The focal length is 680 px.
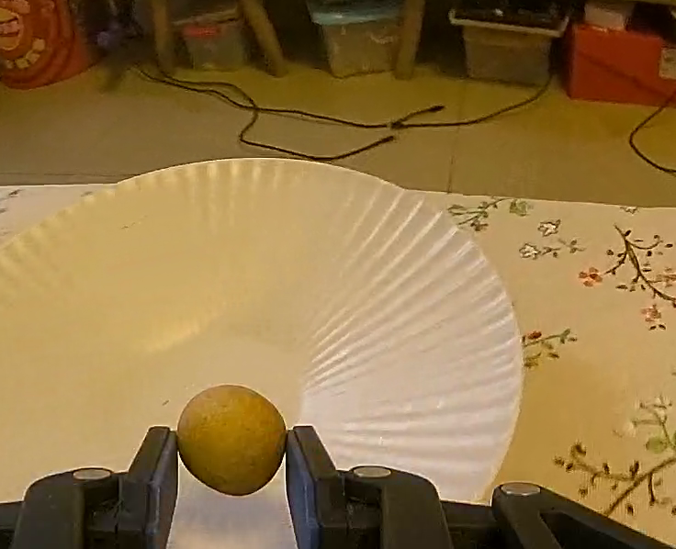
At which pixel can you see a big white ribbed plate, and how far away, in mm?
(142,305), 267 mm

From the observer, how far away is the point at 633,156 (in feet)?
2.995

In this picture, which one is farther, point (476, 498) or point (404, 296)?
point (404, 296)

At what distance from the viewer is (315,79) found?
1.142 meters

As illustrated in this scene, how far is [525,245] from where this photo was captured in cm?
29.4

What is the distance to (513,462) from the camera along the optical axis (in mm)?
218

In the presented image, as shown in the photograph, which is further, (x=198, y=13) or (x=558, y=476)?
(x=198, y=13)

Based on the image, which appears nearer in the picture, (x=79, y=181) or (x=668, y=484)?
(x=668, y=484)

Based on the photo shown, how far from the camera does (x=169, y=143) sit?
103.6 cm

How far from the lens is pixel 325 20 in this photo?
1.061m

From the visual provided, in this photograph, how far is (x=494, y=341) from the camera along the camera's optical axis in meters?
0.212

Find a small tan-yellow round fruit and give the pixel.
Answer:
(230, 438)

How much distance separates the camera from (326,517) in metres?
0.095

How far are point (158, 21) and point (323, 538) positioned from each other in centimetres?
119.2

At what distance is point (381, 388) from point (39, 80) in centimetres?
127.5

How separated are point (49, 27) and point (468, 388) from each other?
127.3 cm

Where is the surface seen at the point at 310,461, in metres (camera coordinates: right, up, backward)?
(-0.004, -0.031, -0.112)

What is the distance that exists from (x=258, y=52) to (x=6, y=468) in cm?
110.4

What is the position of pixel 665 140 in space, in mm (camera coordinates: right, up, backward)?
(498, 198, -934)
